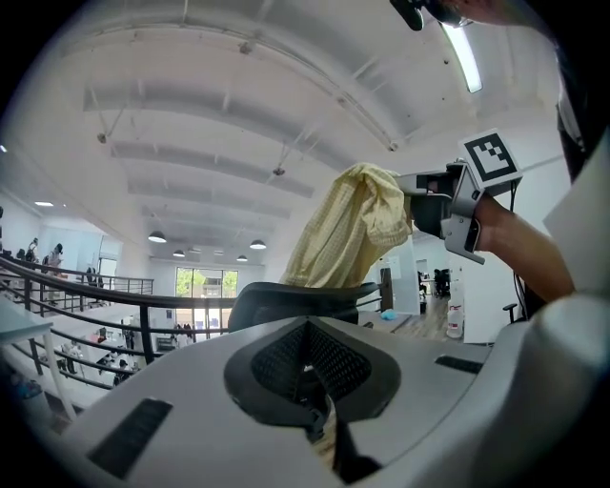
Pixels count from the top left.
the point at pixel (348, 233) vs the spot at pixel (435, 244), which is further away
spot at pixel (435, 244)
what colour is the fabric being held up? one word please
yellow
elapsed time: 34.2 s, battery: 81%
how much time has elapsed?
the elapsed time is 34.2 s.
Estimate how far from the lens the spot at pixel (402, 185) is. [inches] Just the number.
7.1
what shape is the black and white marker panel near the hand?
roughly square
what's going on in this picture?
a hand wearing a gripper device with a square marker on it holds up a piece of fabric in a big indoor space with railings and a high ceiling.
